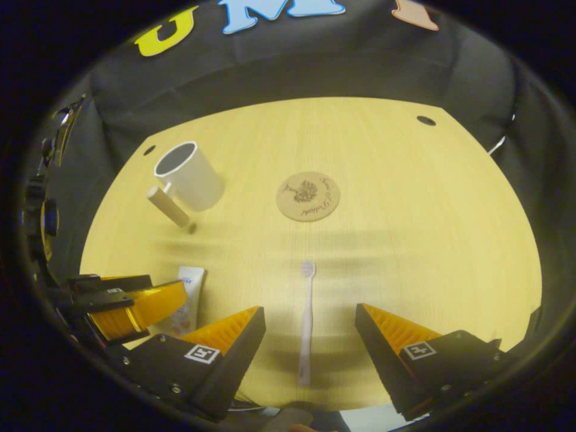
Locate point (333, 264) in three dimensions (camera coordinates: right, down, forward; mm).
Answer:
(52, 63, 209)

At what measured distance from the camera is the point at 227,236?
260 mm

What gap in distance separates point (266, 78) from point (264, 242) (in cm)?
56.6

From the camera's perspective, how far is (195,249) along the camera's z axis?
260 millimetres

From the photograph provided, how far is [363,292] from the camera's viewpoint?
0.601ft

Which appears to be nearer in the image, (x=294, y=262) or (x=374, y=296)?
(x=374, y=296)

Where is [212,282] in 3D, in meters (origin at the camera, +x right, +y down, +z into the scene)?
(-0.102, 0.097, 0.225)

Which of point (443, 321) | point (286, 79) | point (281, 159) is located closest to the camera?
point (443, 321)

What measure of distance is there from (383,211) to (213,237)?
0.788ft

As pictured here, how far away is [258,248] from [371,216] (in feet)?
0.501

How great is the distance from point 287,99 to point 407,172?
47.5 centimetres

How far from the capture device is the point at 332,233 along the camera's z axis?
0.231 m

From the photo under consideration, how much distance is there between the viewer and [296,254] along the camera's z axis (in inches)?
8.86

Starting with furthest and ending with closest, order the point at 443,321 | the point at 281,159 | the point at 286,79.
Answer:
the point at 286,79 > the point at 281,159 > the point at 443,321

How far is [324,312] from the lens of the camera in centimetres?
18.0

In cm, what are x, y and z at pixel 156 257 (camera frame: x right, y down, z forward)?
(-23.2, 7.7, 27.1)

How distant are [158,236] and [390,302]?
381 mm

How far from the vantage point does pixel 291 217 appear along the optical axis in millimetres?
253

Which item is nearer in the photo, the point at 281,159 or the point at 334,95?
the point at 281,159

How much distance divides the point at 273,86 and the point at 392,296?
0.664m

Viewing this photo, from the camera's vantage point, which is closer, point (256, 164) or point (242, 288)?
point (242, 288)

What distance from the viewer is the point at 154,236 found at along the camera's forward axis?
0.983 feet

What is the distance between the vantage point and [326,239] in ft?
0.748
